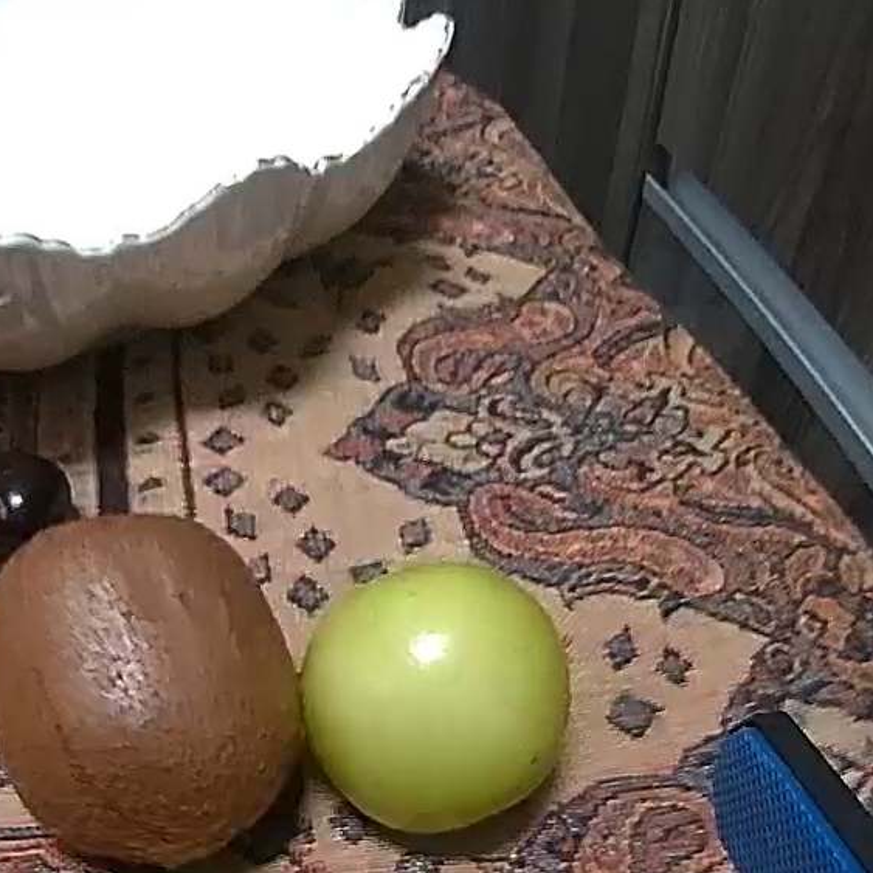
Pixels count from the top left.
For someone behind the camera facing the same way, is the white scalloped bowl near x=25, y=162 on their right-hand side?
no

If the green apple rolls and bumps the brown kiwi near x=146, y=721, does the brown kiwi get pushed right or left as the camera sees it?
left

In the camera view, does sliding the brown kiwi toward the green apple mean moving it left or right?
right

